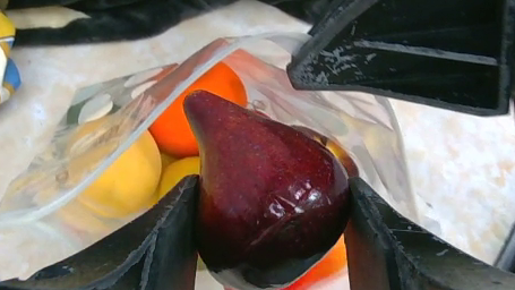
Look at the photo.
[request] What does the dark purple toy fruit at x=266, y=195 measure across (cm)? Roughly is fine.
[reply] 4 centimetres
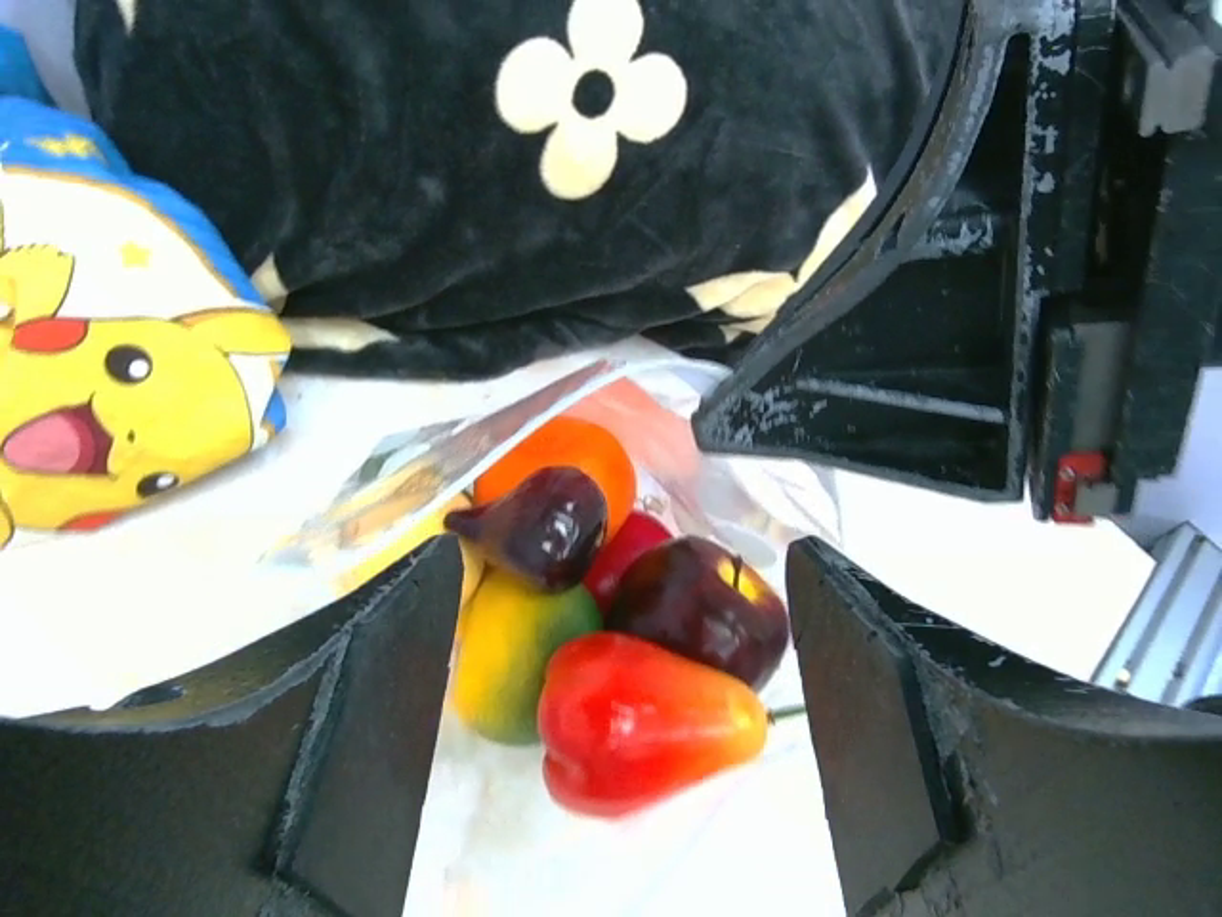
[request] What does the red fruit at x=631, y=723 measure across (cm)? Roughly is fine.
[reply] 7 centimetres
